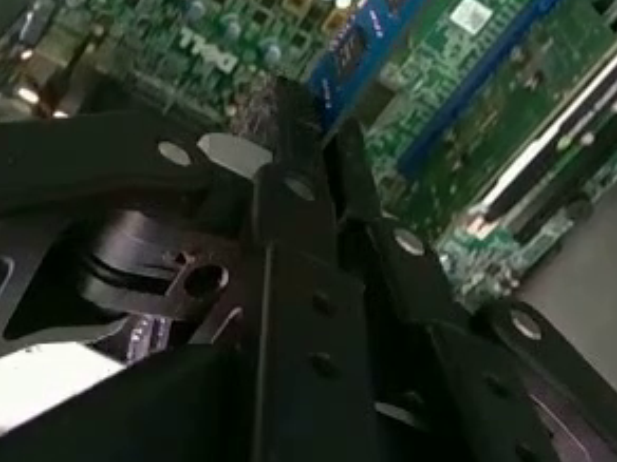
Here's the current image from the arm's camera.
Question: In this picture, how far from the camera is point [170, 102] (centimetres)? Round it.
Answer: 36 centimetres

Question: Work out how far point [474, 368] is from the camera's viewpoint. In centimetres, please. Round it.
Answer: 10 centimetres

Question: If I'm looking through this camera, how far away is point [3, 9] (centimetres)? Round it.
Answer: 28 centimetres

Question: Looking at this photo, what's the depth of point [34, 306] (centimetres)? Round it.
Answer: 11 centimetres

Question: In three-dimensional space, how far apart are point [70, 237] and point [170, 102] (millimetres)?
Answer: 259 millimetres

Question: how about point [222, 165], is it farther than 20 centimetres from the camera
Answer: no

